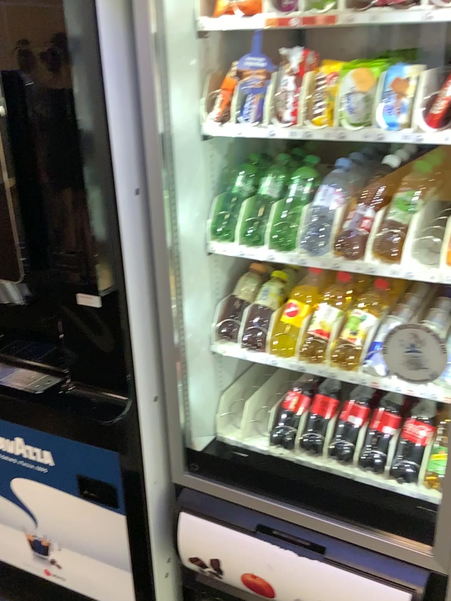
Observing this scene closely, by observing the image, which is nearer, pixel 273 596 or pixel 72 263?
pixel 72 263

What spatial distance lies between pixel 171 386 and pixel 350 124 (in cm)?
74

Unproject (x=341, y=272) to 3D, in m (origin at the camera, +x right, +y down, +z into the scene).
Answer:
(0.28, -0.07, 1.59)

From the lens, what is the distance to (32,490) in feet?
5.74

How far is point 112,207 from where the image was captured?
1383 millimetres

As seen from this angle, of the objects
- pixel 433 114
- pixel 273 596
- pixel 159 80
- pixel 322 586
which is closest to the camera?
pixel 433 114

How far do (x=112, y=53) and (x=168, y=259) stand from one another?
0.45m

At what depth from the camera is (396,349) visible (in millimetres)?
1372

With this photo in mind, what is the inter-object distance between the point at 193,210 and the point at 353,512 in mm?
788

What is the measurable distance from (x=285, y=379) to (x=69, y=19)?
1.11 metres

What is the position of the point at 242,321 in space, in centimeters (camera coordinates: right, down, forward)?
(4, 5, 167)

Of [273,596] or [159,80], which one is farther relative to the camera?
[273,596]

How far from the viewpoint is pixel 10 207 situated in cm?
137

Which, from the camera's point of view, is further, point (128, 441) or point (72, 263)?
point (128, 441)

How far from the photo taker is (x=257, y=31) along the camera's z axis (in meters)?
1.61

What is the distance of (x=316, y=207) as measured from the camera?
4.90 feet

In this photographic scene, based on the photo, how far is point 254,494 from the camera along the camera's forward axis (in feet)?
5.13

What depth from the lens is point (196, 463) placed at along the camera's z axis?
5.40 ft

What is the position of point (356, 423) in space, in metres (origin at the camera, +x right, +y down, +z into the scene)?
(0.34, 0.32, 1.70)

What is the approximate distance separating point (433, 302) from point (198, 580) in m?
0.95

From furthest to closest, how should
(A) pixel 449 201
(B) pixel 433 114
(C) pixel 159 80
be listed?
(A) pixel 449 201, (C) pixel 159 80, (B) pixel 433 114

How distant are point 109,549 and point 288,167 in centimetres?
107

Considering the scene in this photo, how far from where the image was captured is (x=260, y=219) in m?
1.55
